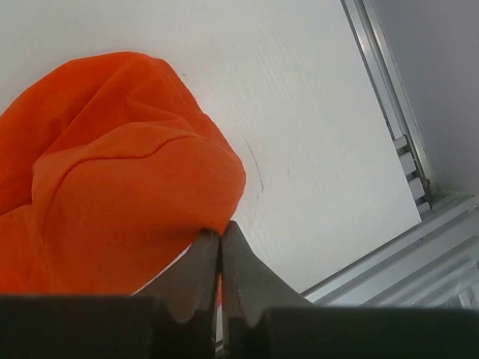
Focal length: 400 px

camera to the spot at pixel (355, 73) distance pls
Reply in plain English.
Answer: Measured from the camera, the spot at pixel (355, 73) is 388 mm away.
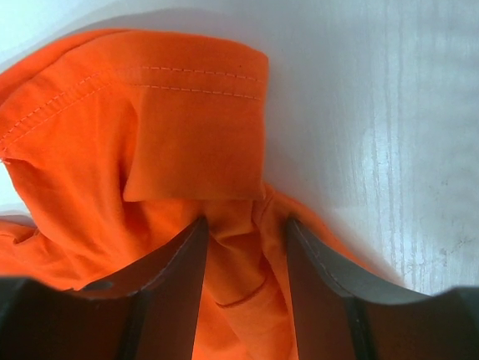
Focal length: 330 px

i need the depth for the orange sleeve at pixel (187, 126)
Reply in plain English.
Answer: From the viewpoint of this photo, the orange sleeve at pixel (187, 126) is 120 mm away.
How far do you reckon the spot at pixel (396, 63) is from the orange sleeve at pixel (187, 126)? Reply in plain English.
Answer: From the spot at pixel (396, 63) to the orange sleeve at pixel (187, 126) it is 76 mm.
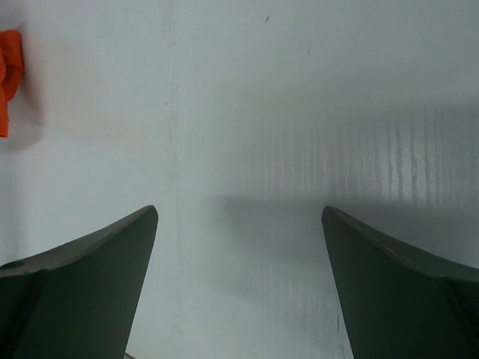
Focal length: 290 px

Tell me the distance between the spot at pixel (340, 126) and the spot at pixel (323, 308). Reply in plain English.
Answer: Measured point to point, the spot at pixel (340, 126) and the spot at pixel (323, 308) are 98 mm apart.
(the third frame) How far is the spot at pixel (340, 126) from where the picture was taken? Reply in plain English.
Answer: The camera sees the spot at pixel (340, 126) at a depth of 150 mm.
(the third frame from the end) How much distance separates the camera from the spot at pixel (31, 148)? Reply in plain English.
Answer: Measured from the camera, the spot at pixel (31, 148) is 293 mm away.
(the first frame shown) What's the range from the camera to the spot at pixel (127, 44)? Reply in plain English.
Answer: Along the camera's viewing axis, the spot at pixel (127, 44) is 327 mm out.
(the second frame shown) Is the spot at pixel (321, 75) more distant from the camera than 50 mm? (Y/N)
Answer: Y.
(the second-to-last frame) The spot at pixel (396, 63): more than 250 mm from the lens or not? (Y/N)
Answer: N.
